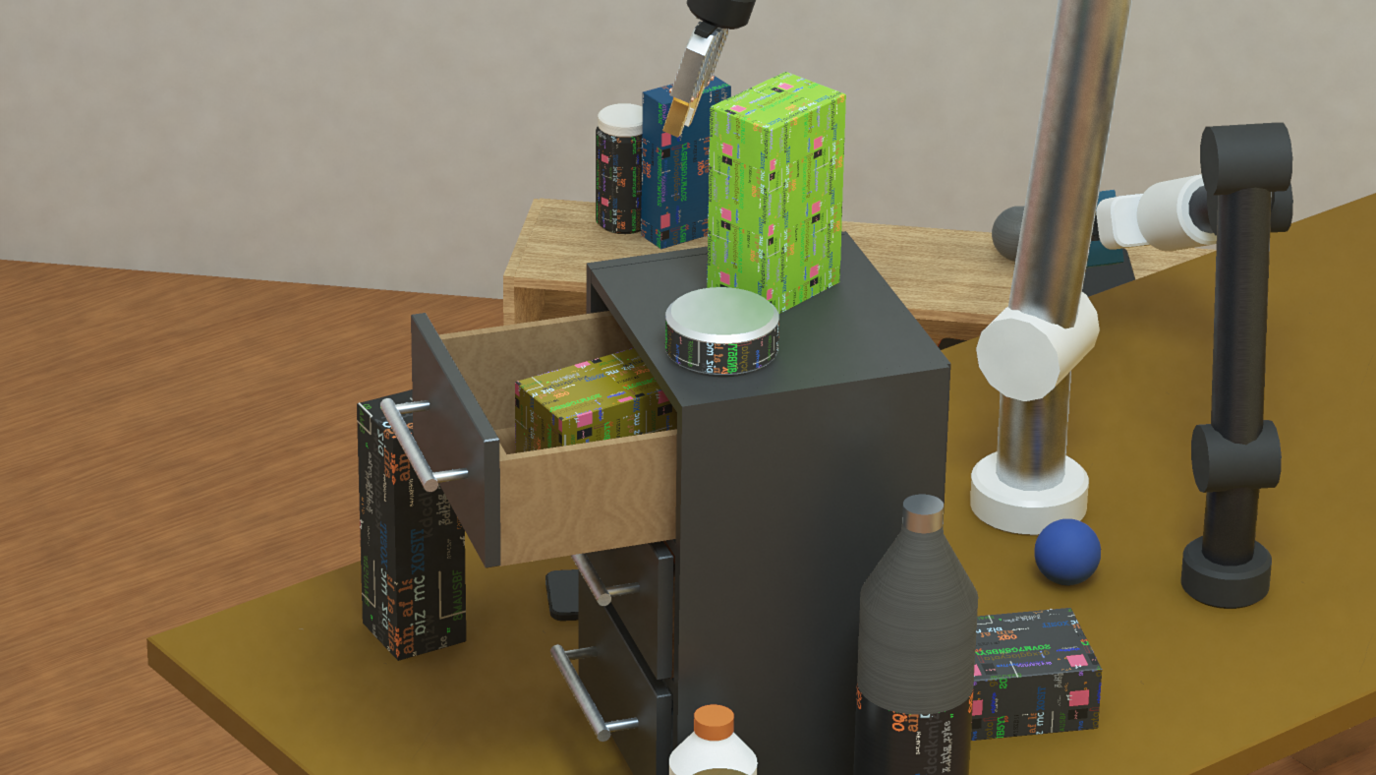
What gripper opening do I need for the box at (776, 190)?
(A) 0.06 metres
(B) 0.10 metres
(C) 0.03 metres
(B) 0.10 metres
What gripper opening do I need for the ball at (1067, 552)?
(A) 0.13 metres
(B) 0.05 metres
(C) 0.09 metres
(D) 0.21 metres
(B) 0.05 metres
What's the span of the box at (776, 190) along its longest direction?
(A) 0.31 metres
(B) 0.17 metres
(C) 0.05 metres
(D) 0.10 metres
(B) 0.17 metres
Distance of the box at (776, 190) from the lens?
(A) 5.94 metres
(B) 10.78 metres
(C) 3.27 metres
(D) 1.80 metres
(C) 3.27 metres
